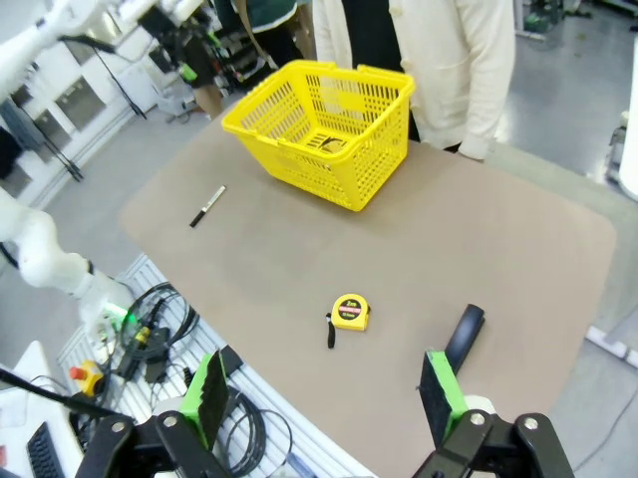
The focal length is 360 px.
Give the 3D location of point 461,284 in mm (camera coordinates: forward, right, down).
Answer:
(570, 236, 61)

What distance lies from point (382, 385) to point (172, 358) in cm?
57.0

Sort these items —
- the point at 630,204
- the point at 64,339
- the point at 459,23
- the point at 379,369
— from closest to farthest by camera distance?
the point at 379,369 → the point at 459,23 → the point at 630,204 → the point at 64,339

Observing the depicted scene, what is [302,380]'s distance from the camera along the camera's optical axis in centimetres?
56.4

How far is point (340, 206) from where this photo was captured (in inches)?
29.43

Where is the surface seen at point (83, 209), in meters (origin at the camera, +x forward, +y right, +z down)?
(2.963, -2.278, -0.367)

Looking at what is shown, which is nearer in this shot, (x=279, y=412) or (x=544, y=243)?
(x=544, y=243)

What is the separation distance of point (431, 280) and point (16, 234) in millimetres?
920

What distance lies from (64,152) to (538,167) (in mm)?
4519

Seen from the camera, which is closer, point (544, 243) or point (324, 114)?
point (544, 243)

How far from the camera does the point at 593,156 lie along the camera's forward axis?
1.628 metres

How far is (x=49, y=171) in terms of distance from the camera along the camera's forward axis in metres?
3.265

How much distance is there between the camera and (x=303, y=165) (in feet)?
2.191

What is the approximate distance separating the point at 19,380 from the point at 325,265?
1.992 ft

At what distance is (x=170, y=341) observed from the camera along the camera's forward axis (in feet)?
2.725

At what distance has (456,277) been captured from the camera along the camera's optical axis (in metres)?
0.580

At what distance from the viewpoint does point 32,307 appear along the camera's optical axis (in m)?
2.410

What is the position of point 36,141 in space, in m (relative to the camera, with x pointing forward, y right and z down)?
(2.995, -3.126, -1.169)

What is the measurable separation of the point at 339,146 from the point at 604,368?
1.323 m

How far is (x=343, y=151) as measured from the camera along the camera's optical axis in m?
0.551

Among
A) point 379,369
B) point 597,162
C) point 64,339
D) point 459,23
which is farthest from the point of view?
point 64,339

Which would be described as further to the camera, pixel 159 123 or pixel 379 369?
pixel 159 123

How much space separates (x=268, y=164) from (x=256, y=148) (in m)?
0.054
